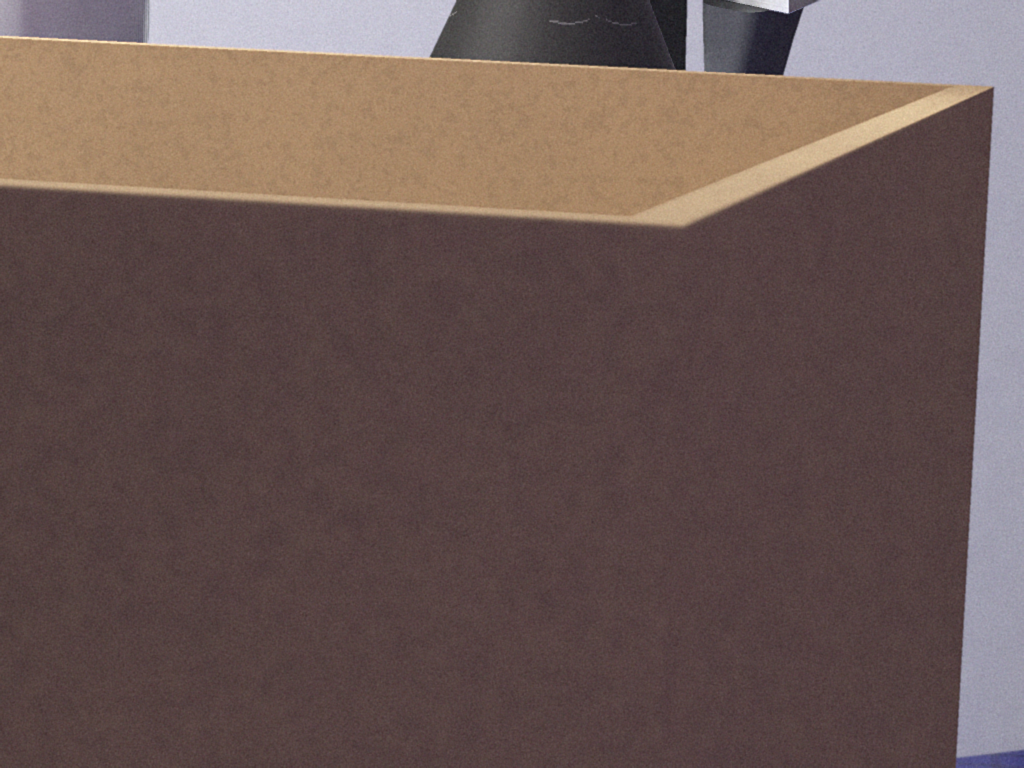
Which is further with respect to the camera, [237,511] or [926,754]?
[926,754]

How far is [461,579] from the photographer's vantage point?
38.3 centimetres

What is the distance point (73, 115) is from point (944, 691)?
0.19 metres

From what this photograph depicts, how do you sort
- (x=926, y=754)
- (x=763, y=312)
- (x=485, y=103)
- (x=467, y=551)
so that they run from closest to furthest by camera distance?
(x=467, y=551)
(x=763, y=312)
(x=926, y=754)
(x=485, y=103)

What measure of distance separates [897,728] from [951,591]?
0.07m

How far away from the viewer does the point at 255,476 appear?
387 mm

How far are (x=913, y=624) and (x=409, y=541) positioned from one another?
0.23 metres

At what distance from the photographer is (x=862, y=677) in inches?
21.19

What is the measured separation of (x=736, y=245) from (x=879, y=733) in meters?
0.17

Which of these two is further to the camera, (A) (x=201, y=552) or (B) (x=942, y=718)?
(B) (x=942, y=718)

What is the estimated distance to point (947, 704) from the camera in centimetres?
65.8

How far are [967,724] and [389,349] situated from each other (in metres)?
4.09

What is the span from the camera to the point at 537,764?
384mm

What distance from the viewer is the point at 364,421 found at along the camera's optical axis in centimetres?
38.3

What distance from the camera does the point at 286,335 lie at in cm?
38.4

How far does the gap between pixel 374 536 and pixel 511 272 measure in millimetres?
31

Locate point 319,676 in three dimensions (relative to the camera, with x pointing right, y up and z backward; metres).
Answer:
(-0.020, -0.030, -0.388)

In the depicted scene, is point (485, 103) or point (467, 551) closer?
point (467, 551)

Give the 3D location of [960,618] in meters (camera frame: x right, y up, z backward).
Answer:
(0.080, -0.042, -0.669)

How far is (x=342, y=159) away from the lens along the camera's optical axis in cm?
68.5

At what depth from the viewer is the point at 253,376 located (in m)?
0.39

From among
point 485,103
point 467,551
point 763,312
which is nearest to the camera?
point 467,551

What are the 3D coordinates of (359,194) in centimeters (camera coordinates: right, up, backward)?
(-2.8, 3.5, -68.5)
